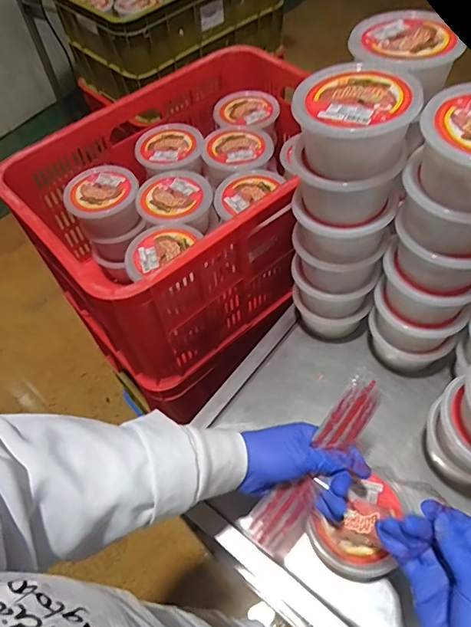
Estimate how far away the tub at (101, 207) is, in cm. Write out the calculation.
Edge pixels: (63, 200), (136, 200)
Physical size ≈ 12.1 cm
Size in pixels = 136 - 63 = 73 px
Focal length ≈ 460 px
Depth = focal length · physical size / size in pixels = 460 · 12.1 / 73 = 76.2 cm
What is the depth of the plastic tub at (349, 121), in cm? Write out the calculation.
Edge pixels: (291, 104), (423, 104)
Physical size ≈ 13.2 cm
Size in pixels = 423 - 291 = 132 px
Depth = focal length · physical size / size in pixels = 460 · 13.2 / 132 = 46.0 cm
